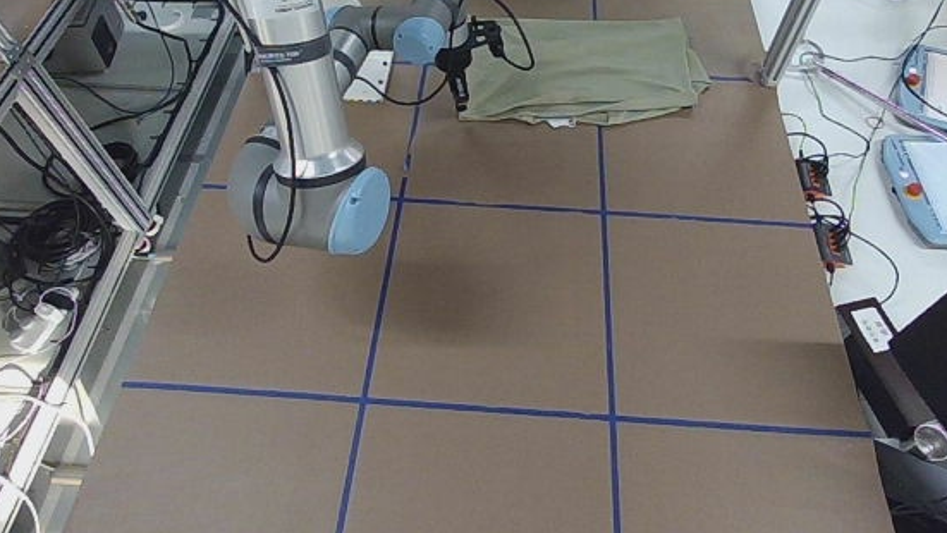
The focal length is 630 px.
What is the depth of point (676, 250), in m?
1.188
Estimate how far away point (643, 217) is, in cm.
122.9
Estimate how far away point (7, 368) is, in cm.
178.2
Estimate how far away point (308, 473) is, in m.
0.957
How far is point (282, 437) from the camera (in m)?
0.985
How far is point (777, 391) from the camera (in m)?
1.029
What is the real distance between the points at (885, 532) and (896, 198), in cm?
74.6
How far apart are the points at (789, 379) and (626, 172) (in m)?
0.486
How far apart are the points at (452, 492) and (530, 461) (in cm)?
12.5
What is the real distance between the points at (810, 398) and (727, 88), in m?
0.718
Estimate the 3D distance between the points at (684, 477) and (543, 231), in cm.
48.2
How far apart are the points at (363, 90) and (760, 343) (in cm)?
94.8
